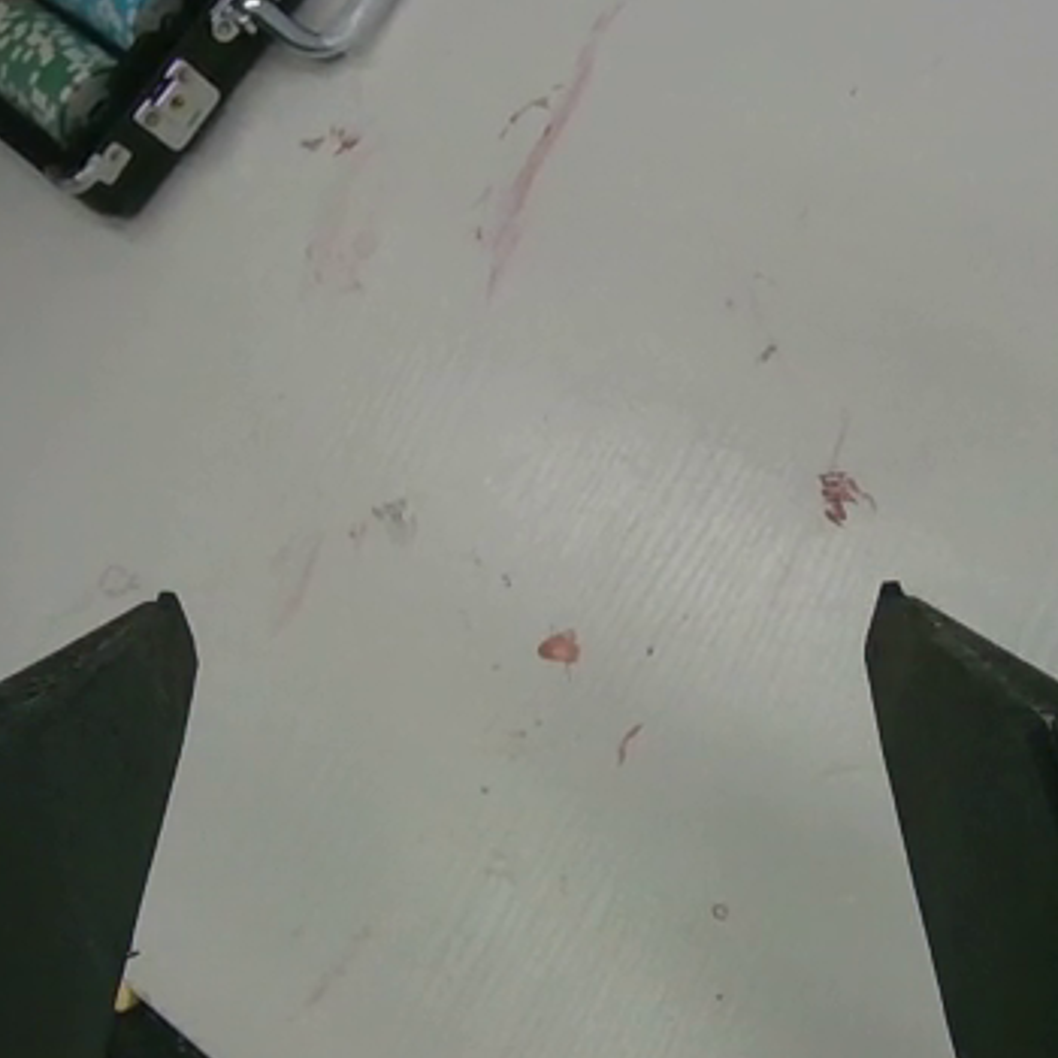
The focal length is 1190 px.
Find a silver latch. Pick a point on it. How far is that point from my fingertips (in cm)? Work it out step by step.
Where the fingertips would meet: pixel (528, 632), depth ≈ 14.9 cm
Silver latch: pixel (182, 98), depth ≈ 43.6 cm
Forward = object depth - fingertip depth = 43.6 - 14.9 = 28.7 cm
Right of the fingertips ≈ -13.9 cm
Down from the fingertips ≈ -15.9 cm
Total distance = √(forward² + right² + down²) = √(28.7² + (-13.9)² + (-15.9)²) = 35.6 cm
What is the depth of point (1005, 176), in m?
0.344
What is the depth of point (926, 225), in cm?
34.9
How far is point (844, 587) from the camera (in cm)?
32.7
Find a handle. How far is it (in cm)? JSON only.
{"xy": [249, 7], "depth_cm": 43.2}
